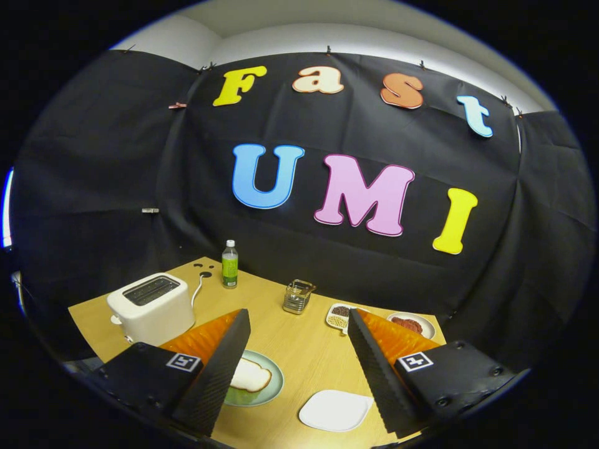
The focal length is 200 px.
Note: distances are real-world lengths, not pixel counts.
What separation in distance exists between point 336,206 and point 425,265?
46.2 cm

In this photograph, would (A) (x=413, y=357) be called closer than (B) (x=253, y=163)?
Yes

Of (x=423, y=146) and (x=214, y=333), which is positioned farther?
(x=423, y=146)

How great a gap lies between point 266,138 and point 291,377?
97.7 centimetres

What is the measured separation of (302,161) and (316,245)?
0.397 m

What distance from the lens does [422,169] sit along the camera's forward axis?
0.664m

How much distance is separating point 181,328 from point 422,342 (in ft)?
1.783

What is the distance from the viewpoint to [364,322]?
0.114 m

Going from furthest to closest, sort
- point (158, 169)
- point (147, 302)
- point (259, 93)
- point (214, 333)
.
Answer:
point (158, 169) > point (259, 93) > point (147, 302) > point (214, 333)

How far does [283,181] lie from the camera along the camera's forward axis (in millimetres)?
827

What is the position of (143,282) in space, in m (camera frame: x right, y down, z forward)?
(-0.378, 0.155, 0.366)

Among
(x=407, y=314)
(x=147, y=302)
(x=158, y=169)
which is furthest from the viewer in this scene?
(x=158, y=169)

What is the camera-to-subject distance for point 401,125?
657 mm

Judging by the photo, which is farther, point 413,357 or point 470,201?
point 470,201

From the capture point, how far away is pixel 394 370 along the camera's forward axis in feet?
0.196

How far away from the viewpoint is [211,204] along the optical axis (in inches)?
37.65

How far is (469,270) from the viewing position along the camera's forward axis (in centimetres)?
64.5

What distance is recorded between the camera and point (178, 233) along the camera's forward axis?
1.036 m

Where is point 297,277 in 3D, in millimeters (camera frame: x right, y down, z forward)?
(-10, 269, 874)

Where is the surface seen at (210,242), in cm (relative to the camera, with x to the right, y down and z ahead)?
(-46.9, 10.3, 100.4)

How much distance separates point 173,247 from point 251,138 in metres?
0.842

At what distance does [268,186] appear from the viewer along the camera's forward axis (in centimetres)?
85.0

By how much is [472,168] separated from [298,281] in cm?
89.3
